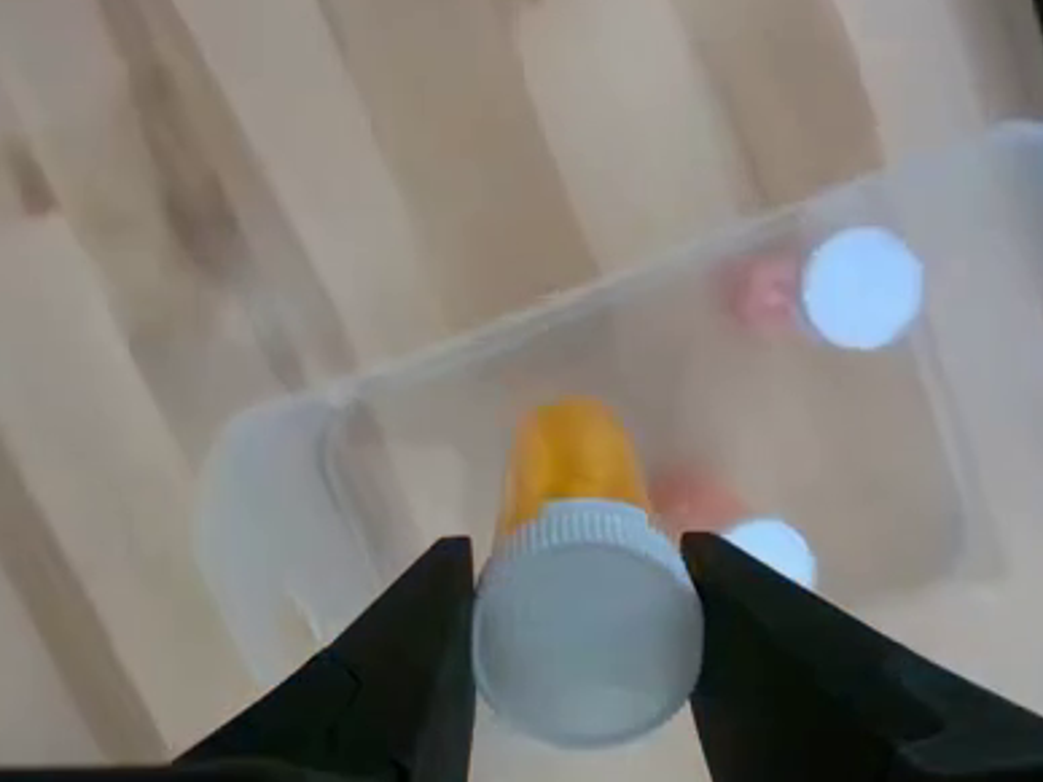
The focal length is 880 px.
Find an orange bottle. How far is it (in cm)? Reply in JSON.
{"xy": [573, 579], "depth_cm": 9.1}
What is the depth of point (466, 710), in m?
0.089
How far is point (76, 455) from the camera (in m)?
0.254
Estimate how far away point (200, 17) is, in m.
0.237
